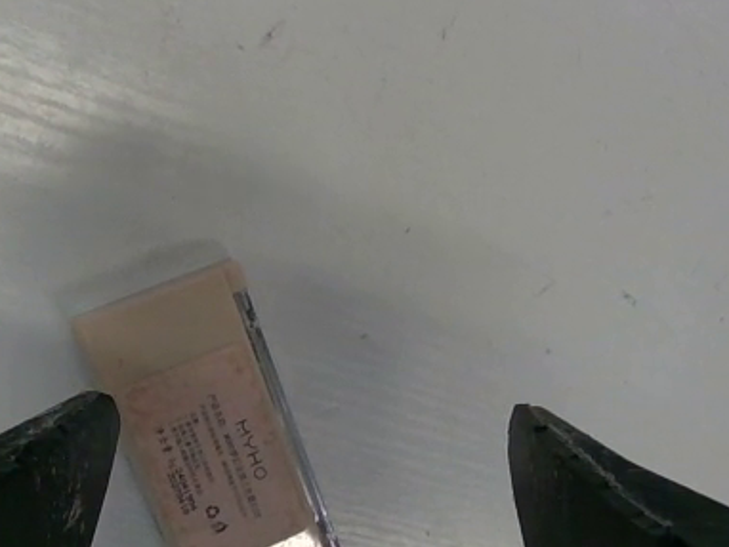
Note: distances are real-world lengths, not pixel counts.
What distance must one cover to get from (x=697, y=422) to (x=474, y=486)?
0.091 m

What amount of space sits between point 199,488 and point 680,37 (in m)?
0.204

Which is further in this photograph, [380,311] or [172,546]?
[380,311]

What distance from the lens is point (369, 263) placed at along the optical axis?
0.220 meters

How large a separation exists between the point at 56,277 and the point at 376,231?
3.50 inches

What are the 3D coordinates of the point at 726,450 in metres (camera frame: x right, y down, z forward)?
(0.134, 0.066, 0.277)

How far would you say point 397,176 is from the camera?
0.220 meters

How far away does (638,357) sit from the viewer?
0.846 ft

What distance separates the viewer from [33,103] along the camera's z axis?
0.185 meters

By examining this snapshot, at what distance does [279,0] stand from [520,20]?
0.237 feet

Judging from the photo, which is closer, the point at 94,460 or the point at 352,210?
the point at 94,460

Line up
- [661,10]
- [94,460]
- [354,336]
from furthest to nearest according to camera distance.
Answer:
1. [661,10]
2. [354,336]
3. [94,460]

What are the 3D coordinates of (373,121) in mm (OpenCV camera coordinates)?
(2, -43, 215)

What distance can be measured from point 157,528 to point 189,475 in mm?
22

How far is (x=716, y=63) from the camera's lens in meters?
0.253

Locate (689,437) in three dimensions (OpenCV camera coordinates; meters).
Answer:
(0.118, 0.060, 0.270)

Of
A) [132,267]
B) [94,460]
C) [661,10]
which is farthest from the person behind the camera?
[661,10]

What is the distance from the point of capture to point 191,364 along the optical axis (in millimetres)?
198

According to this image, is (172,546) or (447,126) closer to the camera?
(172,546)

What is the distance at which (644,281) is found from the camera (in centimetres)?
25.4

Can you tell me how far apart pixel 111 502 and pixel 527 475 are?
125 millimetres

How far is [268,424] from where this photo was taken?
207 mm

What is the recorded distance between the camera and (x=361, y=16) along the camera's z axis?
21.0 cm
